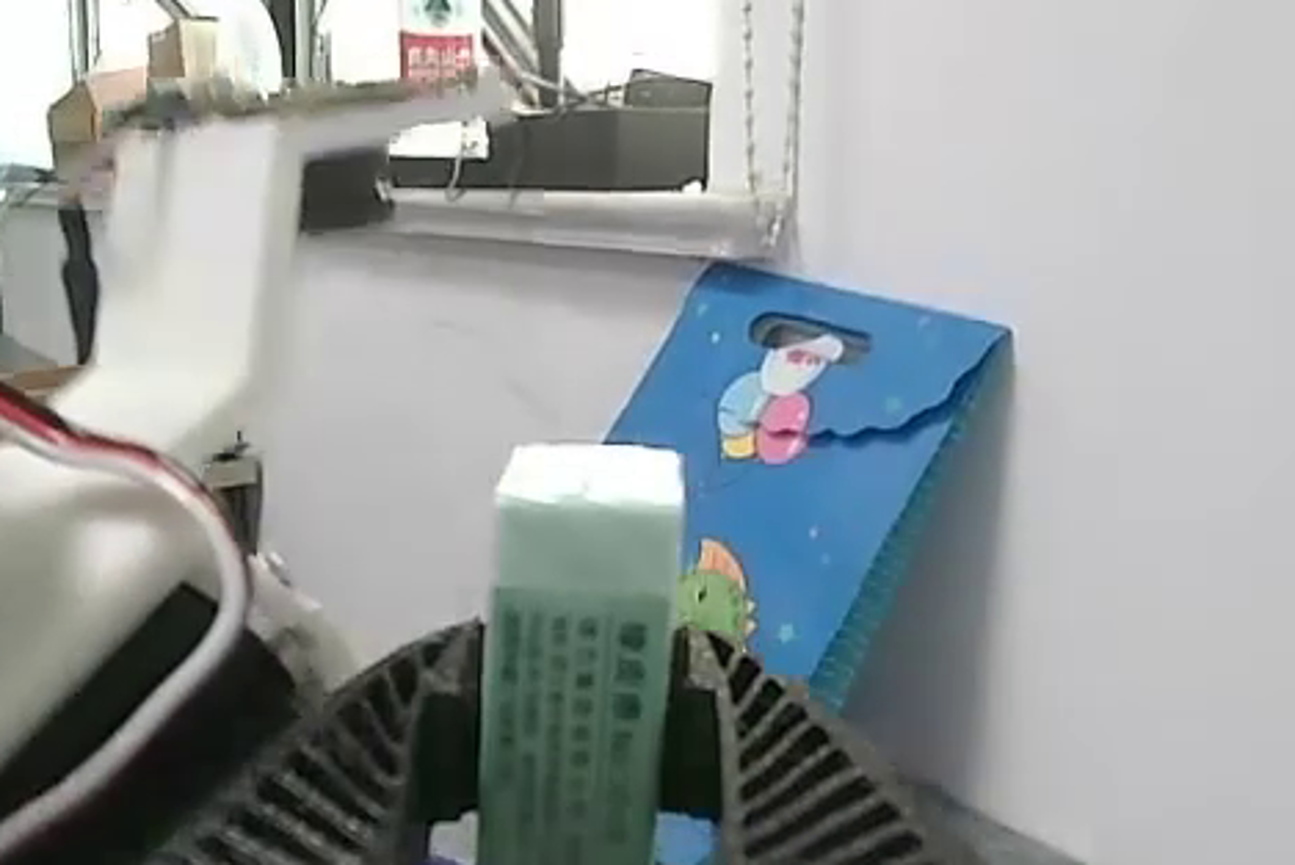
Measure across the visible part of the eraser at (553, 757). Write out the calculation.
Actual span ~ 1.6 cm
Opposite edges: (483, 752), (661, 767)
Apparent span = sqrt((661 - 483)**2 + (767 - 752)**2) = 179 px
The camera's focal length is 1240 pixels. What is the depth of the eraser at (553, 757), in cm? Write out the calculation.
Distance from the camera = focal length * actual span / apparent span = 1240 * 1.6 / 179 = 11.1 cm
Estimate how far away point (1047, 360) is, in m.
0.514
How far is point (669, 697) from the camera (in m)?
0.116
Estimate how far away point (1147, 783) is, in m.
0.496
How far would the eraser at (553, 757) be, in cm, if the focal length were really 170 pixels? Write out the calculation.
Distance from the camera = focal length * actual span / apparent span = 170 * 1.6 / 179 = 1.5 cm
